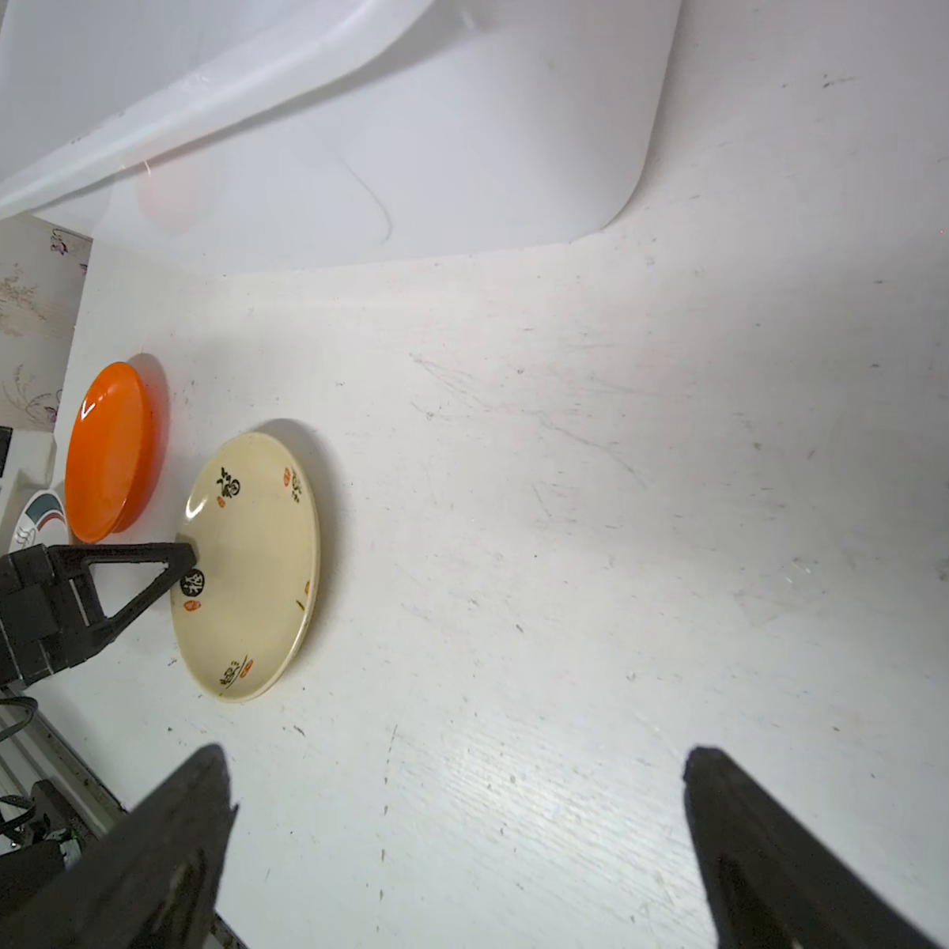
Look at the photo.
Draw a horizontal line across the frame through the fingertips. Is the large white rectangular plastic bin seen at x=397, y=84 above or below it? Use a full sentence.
In the frame, the large white rectangular plastic bin seen at x=397, y=84 is above the fingertips.
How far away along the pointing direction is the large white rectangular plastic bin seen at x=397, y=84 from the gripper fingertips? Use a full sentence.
The approach-axis offset between the TCP and the large white rectangular plastic bin is 11.6 cm.
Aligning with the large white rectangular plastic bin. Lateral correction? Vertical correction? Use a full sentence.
The lateral and vertical move bringing the gripper in line with the large white rectangular plastic bin is 1.5 cm to the left and 11.2 cm up.
